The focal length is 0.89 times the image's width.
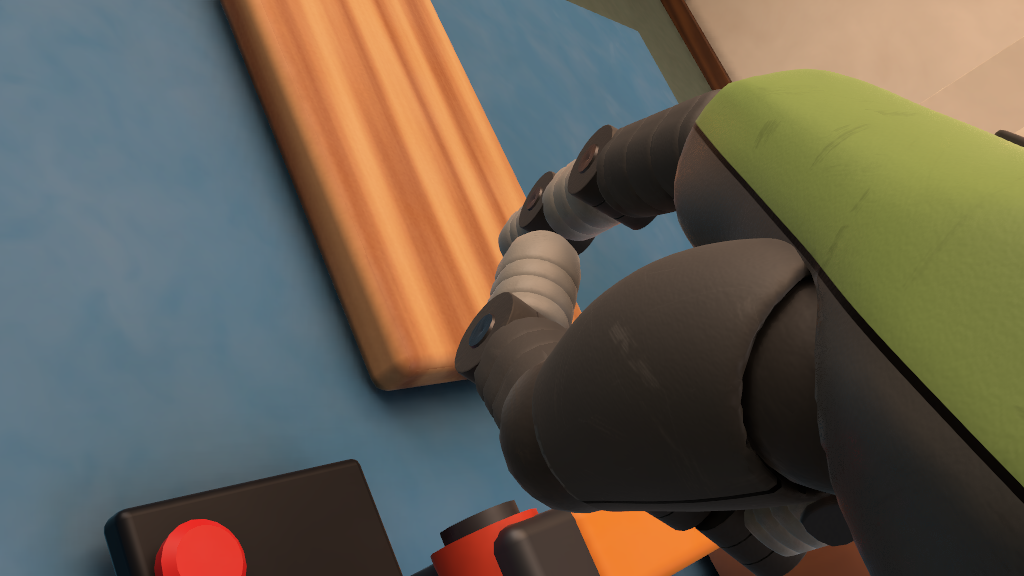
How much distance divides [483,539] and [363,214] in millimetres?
199

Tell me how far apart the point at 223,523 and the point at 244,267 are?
13.1cm

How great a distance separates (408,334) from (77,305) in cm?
13.5

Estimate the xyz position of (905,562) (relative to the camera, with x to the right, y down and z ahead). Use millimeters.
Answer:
(30, 21, 69)

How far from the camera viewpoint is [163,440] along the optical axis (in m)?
0.324

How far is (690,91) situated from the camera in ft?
11.854

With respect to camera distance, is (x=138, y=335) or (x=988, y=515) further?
(x=138, y=335)

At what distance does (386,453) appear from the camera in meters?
0.397

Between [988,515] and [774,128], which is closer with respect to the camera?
[988,515]

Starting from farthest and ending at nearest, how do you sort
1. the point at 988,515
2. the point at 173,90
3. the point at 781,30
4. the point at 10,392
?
the point at 781,30
the point at 173,90
the point at 10,392
the point at 988,515

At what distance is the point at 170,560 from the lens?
0.875ft

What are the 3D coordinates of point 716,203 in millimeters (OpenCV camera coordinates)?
(26, -11, 115)

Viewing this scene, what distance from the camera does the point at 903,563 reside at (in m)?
0.070

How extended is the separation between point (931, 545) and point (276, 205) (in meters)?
0.393

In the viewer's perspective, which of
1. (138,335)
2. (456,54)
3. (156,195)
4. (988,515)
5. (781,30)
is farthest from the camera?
(781,30)

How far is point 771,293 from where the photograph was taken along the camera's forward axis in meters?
0.089

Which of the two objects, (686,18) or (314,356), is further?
(686,18)

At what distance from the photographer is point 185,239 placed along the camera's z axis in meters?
0.378

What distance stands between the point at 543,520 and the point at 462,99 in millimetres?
332

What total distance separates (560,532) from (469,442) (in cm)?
16.6

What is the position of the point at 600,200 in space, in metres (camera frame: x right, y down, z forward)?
(0.017, -0.017, 0.179)

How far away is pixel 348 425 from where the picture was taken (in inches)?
15.35

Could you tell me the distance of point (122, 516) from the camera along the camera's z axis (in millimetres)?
275
